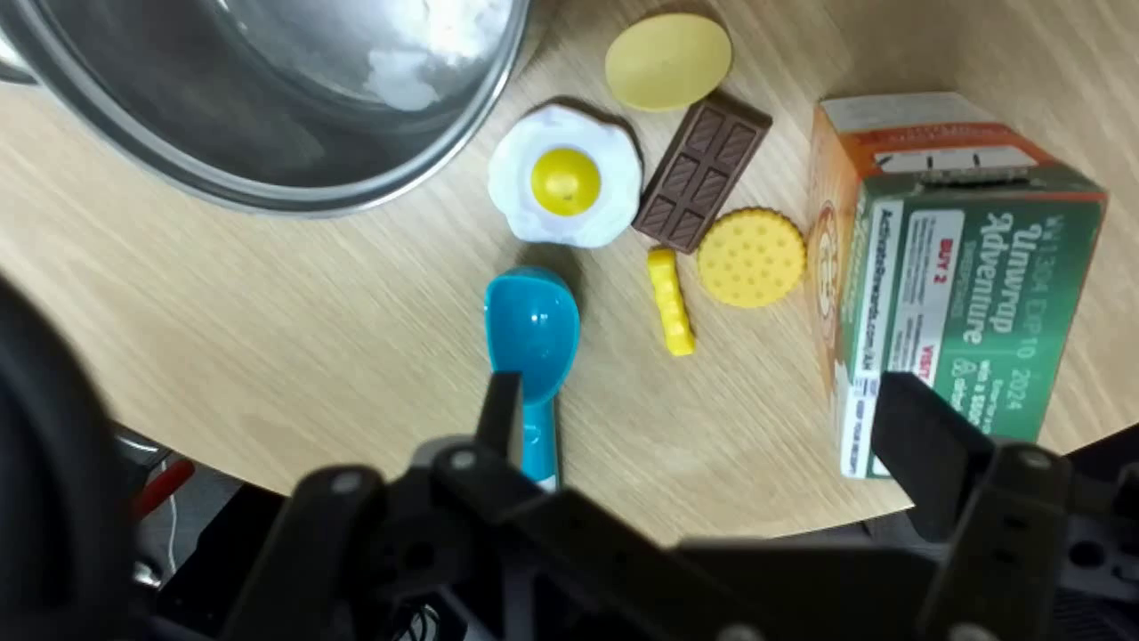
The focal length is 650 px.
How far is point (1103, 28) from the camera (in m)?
0.23
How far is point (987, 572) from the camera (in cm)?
8.2
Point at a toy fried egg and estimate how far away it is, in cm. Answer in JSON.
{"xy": [563, 185], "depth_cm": 28.4}
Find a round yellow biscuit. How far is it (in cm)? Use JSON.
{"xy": [753, 250], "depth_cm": 29.0}
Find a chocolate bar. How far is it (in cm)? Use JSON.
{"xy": [722, 132], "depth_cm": 26.2}
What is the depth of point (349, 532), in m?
0.10
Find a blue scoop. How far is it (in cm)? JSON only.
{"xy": [531, 308], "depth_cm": 31.0}
